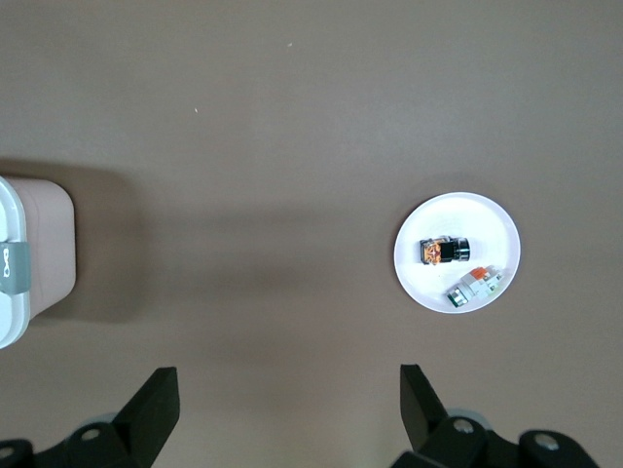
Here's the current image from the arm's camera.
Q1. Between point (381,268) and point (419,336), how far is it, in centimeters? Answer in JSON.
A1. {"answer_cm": 12.9}

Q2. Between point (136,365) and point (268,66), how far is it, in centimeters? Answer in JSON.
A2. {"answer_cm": 53.4}

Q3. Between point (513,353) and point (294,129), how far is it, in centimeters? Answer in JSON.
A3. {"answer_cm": 49.2}

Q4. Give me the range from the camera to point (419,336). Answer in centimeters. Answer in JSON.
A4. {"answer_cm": 60.4}

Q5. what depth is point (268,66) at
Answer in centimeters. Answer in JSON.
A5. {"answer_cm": 54.4}

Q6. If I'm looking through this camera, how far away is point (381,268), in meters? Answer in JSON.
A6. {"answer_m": 0.588}

